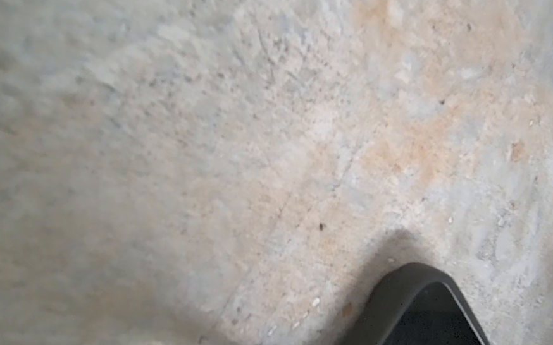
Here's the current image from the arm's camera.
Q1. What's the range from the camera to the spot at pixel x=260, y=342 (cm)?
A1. That's 9.2 cm.

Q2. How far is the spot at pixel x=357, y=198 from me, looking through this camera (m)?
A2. Somewhere near 0.104 m.

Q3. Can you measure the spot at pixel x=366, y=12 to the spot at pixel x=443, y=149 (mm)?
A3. Somewhere around 46 mm.

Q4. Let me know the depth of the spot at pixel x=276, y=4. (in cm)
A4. Close to 8.5 cm.

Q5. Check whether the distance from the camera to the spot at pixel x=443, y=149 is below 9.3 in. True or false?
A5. true

